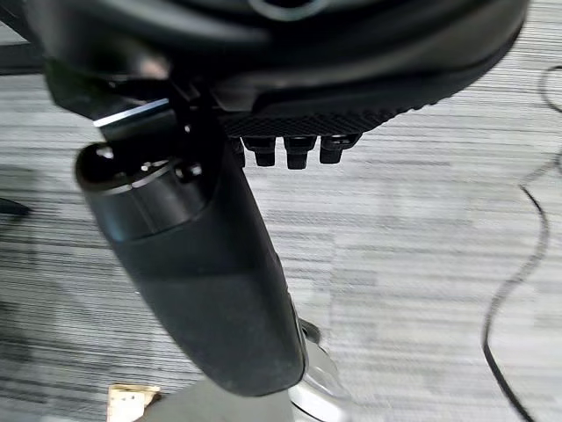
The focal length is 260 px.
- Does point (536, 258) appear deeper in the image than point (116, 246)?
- Yes.
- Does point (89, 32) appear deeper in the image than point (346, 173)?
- No.
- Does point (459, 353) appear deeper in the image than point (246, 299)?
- Yes.
